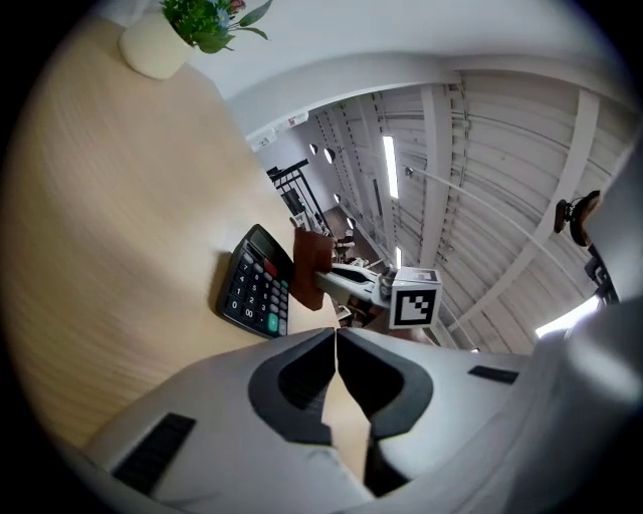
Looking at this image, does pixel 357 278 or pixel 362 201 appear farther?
pixel 362 201

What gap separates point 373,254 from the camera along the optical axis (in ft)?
17.259

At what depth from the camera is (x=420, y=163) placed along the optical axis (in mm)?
2365

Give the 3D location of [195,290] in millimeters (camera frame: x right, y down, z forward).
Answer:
(-137, 38, 117)

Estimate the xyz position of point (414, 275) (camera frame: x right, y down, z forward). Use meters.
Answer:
(0.110, 0.032, 0.188)

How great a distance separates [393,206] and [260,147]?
12.511 feet

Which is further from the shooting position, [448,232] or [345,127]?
[345,127]

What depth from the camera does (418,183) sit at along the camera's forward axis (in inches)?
107.34

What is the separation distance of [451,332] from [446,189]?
3921 mm

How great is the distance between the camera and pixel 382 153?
3216 mm

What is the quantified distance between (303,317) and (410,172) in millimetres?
2646

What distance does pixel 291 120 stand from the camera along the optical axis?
4.697ft

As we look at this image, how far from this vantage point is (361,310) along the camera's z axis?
0.216m

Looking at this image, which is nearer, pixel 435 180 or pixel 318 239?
pixel 318 239

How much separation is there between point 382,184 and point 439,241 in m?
2.117

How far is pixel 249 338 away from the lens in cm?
15.6

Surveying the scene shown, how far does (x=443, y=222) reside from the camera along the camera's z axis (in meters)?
2.653
